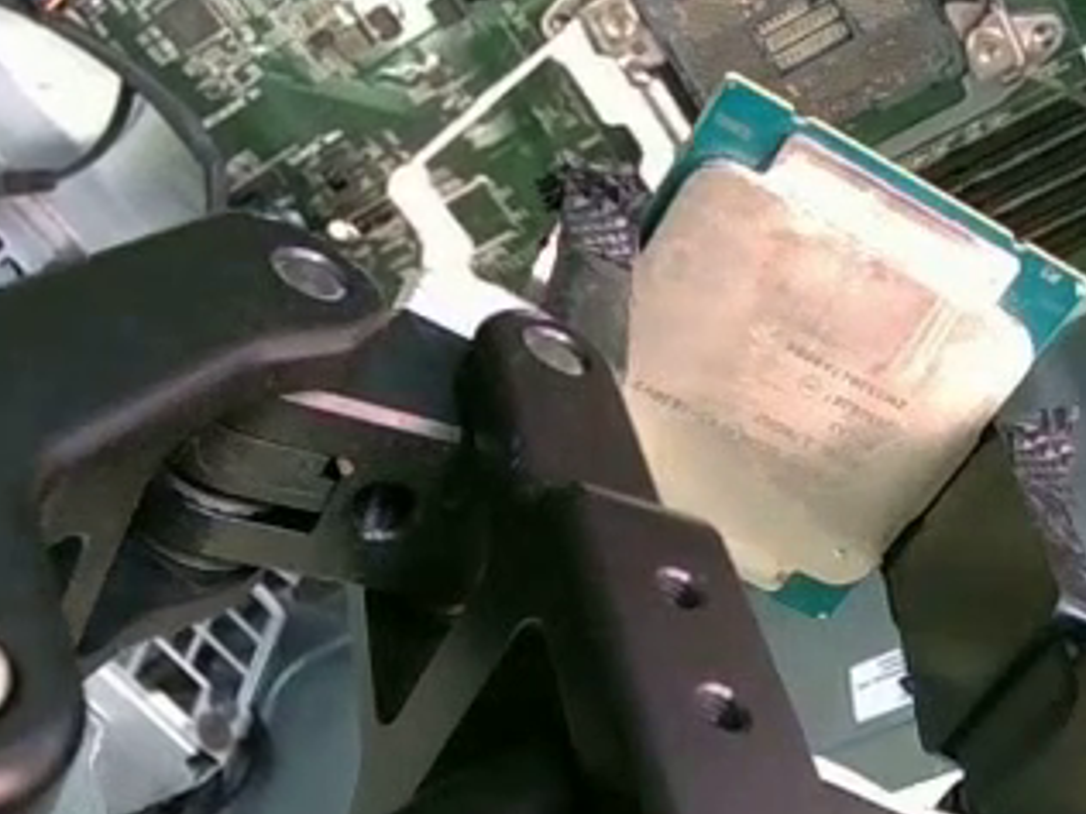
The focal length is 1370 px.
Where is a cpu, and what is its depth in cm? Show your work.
Location: (829, 362)
Endpoints: (634, 261), (963, 455)
Span in pixels = sqrt((963 - 634)^2 + (455 - 261)^2) = 382 px
Real span: about 4.1 cm
Distance from the camera = focal length * real span / span in pixels = 1370 * 4.1 / 382 = 14.7 cm
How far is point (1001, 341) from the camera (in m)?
0.141
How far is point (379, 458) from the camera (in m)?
0.106
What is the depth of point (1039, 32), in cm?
30.8
